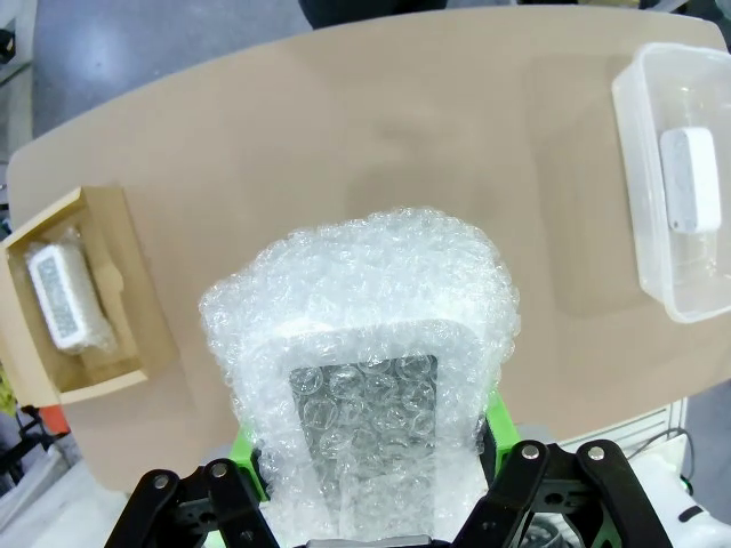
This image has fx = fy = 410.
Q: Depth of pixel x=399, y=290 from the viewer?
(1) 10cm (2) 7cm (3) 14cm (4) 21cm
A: (1) 10cm
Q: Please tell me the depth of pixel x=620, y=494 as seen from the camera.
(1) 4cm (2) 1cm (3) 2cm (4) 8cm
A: (4) 8cm
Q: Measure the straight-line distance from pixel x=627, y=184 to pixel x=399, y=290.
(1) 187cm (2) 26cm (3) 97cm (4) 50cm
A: (4) 50cm
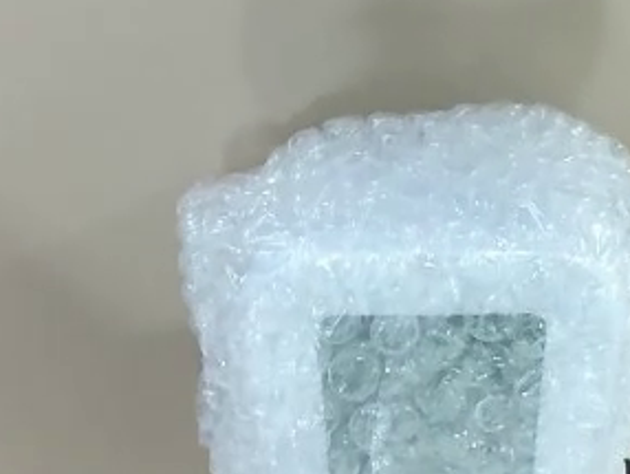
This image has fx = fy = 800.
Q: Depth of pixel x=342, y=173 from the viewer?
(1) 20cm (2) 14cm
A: (2) 14cm
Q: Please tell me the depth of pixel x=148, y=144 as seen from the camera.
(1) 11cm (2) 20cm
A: (2) 20cm
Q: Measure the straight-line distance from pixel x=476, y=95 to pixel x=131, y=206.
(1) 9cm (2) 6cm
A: (1) 9cm
